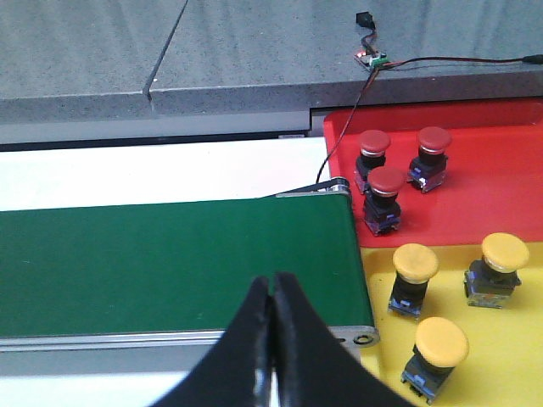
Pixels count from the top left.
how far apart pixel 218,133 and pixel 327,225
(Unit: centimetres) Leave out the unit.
29.0
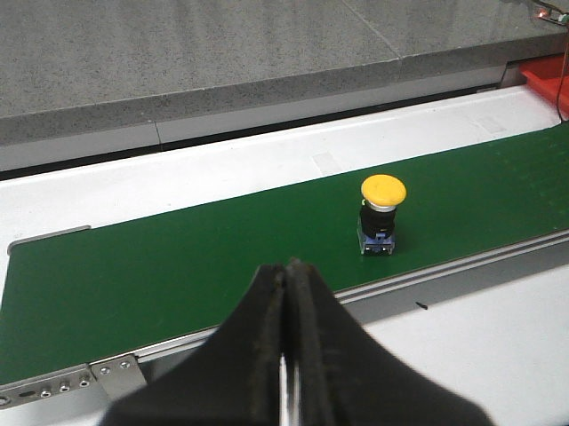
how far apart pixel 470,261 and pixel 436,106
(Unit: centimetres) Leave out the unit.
37.6
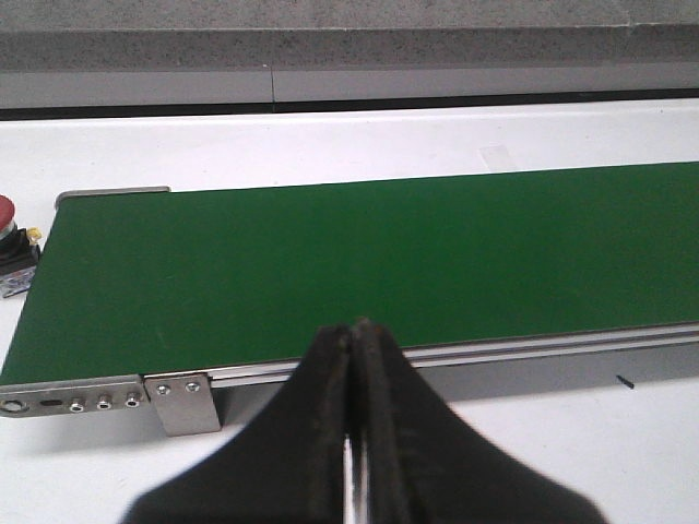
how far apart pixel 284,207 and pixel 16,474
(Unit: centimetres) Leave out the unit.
23.1
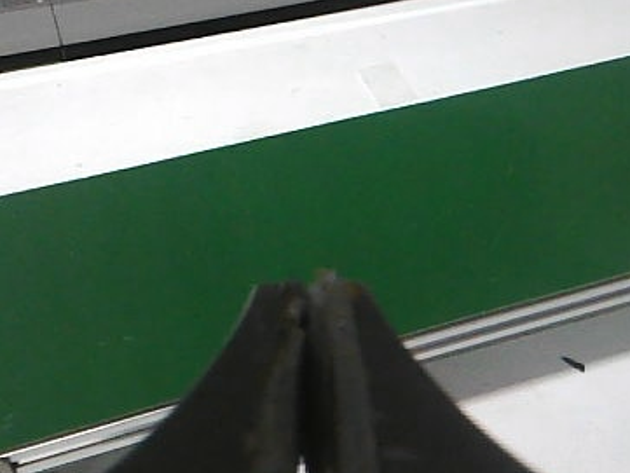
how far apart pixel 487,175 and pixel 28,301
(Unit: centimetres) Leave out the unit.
24.3
